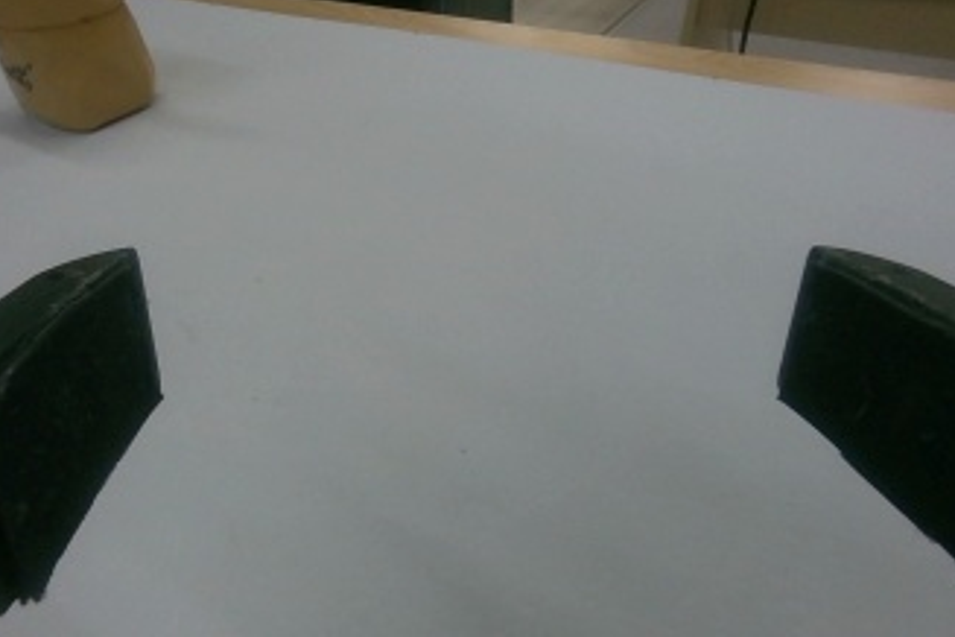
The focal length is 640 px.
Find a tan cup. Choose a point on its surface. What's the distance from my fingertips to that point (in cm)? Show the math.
Where the fingertips would meet: at (472, 323), depth ~ 11.2 cm
Tan cup: at (65, 30), depth ~ 32.2 cm
Ahead = object depth - fingertip depth = 32.2 - 11.2 = 21.0 cm
Right of the fingertips ~ -19.1 cm
Down from the fingertips ~ -13.7 cm
Straight-line distance = sqrt(ahead**2 + right**2 + down**2) = sqrt(21.0**2 + (-19.1)**2 + (-13.7)**2) = 31.5 cm
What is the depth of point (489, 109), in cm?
35.0
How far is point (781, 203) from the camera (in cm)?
26.4
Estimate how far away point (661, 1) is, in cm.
265.5
